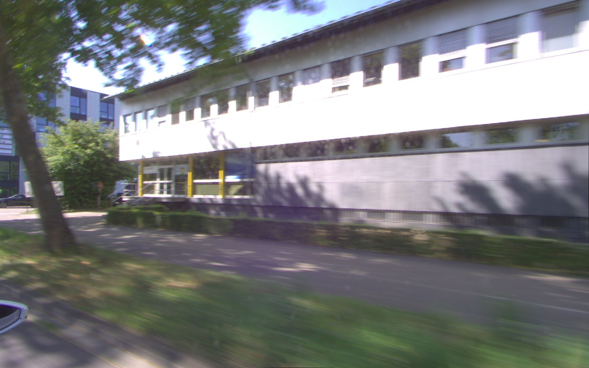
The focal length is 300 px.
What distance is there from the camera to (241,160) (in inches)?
703

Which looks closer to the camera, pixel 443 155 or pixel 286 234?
pixel 286 234

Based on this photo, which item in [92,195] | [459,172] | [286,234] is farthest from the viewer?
[92,195]

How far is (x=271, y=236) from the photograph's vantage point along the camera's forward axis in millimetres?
9857

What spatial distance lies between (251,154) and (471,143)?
1106cm

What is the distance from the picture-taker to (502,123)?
10461mm

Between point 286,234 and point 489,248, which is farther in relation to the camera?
point 286,234

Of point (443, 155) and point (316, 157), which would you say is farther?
point (316, 157)

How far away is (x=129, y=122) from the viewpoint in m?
24.1

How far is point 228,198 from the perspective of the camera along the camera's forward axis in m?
18.0

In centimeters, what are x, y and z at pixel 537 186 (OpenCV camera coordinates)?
(810, -8, 1004)

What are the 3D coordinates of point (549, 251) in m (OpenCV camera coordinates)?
(5.10, 1.19, 6.03)

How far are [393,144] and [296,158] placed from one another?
4905 millimetres

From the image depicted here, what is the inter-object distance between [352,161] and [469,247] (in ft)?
24.5

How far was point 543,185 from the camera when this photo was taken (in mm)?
9969

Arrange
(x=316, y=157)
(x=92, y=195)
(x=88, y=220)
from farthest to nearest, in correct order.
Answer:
1. (x=92, y=195)
2. (x=88, y=220)
3. (x=316, y=157)

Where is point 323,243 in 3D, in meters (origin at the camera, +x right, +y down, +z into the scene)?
(0.98, 1.77, 10.26)

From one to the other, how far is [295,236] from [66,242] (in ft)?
18.9

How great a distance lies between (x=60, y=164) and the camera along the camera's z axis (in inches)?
991

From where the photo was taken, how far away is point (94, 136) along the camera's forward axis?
27.6 m

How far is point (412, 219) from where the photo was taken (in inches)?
483

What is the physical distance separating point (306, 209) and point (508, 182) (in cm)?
832

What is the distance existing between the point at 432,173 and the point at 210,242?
28.5ft
